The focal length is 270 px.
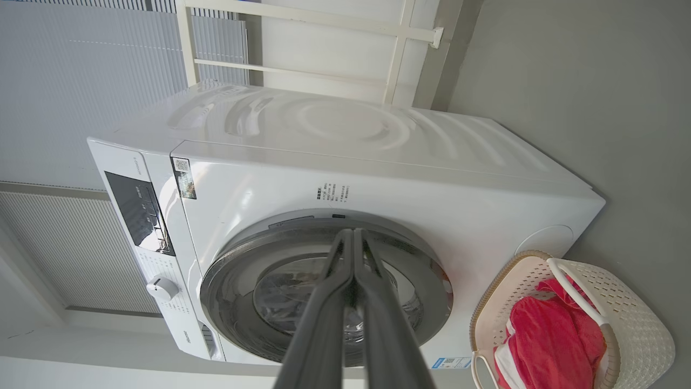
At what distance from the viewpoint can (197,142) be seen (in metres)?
0.39

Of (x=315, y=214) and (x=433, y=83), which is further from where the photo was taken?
(x=433, y=83)

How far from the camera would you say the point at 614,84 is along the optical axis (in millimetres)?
423

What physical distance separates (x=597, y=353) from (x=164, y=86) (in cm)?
152.2

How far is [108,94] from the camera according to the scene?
3.703 feet

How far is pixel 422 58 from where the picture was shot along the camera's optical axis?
43.63 inches

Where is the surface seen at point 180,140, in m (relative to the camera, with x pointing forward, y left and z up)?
(0.391, 0.244, 0.079)

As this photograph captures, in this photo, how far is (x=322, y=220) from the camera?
1.236 feet

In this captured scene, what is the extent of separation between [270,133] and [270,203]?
12.3 cm

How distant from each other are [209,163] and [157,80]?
41.96 inches

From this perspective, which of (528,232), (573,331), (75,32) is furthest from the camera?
(75,32)

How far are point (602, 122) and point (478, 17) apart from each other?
70.1cm

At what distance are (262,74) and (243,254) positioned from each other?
95.0cm

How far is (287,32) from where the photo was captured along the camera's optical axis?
1.04 m

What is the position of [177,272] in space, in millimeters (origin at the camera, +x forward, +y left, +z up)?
(485, 307, -145)

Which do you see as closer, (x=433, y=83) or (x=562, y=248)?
(x=562, y=248)

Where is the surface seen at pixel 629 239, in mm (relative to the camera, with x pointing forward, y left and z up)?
(384, -433, -70)

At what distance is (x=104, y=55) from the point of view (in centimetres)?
104.8

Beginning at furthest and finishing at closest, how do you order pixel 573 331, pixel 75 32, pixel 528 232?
1. pixel 75 32
2. pixel 528 232
3. pixel 573 331

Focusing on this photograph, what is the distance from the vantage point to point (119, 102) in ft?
3.78

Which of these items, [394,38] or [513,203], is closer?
[513,203]

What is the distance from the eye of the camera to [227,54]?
106.1 centimetres

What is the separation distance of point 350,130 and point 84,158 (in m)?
1.52
